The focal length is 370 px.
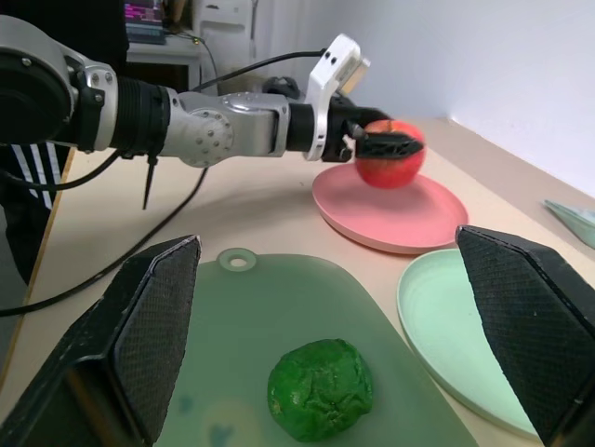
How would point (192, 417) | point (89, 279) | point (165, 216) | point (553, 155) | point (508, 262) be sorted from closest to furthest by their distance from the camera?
point (508, 262), point (192, 417), point (89, 279), point (165, 216), point (553, 155)

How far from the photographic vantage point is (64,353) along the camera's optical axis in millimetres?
56

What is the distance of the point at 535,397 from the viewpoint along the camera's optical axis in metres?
0.069

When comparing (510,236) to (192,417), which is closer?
(510,236)

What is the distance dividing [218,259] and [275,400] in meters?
0.165

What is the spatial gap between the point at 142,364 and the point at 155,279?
1.5cm

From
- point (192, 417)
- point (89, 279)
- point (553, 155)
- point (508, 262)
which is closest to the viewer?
point (508, 262)

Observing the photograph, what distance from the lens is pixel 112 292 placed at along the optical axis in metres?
0.066

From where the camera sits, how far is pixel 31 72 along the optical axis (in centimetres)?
20.9

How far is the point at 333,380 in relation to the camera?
21.0 centimetres

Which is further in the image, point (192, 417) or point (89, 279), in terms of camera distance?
point (89, 279)

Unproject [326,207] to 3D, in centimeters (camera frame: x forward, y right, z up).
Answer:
(43.7, 4.0, 1.9)

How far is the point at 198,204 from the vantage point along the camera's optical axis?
42.3 centimetres

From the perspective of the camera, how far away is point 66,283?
30.9cm

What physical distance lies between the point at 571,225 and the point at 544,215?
1.37 inches

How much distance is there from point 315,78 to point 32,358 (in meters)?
0.323

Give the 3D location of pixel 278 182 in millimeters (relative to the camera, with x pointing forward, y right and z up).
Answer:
(497, -19, 55)

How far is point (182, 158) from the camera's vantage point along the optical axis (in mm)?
315

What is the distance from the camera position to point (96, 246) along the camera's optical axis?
0.348 meters

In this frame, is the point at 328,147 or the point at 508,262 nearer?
the point at 508,262

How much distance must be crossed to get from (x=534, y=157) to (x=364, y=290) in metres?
0.537

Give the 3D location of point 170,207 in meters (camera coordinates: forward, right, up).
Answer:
(0.413, -0.138, 0.018)
